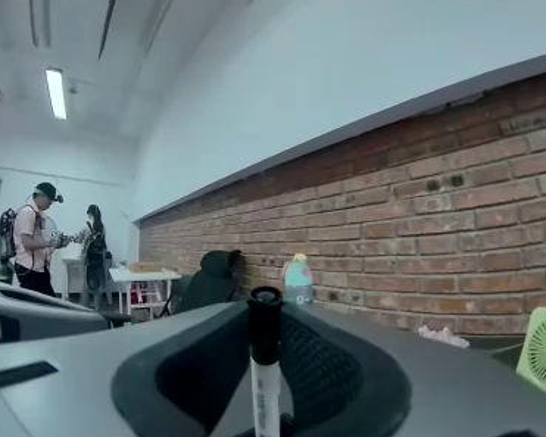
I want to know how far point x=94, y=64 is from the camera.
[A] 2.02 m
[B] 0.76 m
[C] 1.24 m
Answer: [A]
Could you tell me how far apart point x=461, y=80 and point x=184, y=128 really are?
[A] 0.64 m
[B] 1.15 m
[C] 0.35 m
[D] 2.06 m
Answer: [D]
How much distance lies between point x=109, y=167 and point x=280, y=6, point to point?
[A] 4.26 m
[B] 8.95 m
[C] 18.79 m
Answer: [A]
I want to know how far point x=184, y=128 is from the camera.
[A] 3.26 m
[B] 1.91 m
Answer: [B]
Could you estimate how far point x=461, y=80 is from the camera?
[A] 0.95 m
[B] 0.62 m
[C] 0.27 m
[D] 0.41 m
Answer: [D]
